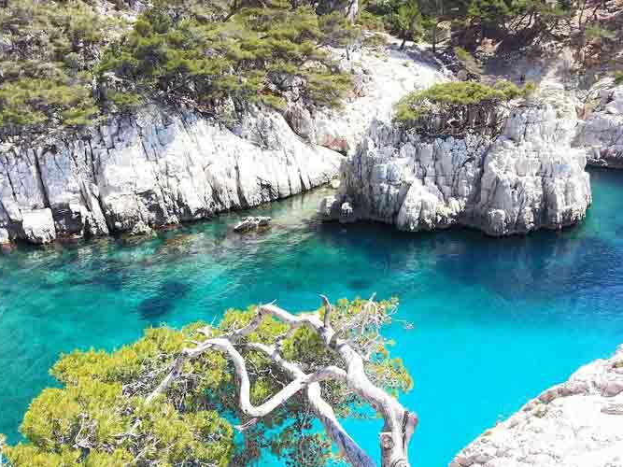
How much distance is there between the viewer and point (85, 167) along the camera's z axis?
1297 inches

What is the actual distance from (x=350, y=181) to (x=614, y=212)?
20293 mm

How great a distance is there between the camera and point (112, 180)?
3260cm

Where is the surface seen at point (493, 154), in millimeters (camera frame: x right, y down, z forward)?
(12561, -5441, 31060)

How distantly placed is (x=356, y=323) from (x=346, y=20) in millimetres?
45651

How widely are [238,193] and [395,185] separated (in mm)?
12928

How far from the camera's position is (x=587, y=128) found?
47.2 m

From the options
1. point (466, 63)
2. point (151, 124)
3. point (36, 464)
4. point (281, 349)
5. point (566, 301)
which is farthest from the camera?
point (466, 63)

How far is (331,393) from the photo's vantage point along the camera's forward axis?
454 inches

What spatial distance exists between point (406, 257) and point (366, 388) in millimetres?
21662

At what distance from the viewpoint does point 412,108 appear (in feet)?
111

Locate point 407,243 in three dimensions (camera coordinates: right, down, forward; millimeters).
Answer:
(6568, 669, 30801)

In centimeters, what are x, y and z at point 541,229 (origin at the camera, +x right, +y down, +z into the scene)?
(1607, -29, 3146)

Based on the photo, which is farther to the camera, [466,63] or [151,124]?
[466,63]

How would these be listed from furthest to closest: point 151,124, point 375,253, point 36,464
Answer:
point 151,124 > point 375,253 > point 36,464

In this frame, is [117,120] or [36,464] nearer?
[36,464]

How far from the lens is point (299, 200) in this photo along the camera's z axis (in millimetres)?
39421

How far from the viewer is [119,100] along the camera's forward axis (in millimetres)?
33070

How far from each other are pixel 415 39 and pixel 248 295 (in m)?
52.3

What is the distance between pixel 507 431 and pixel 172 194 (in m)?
29.9

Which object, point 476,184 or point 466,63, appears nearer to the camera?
point 476,184

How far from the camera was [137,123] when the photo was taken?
34435 mm

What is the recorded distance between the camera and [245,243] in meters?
31.4
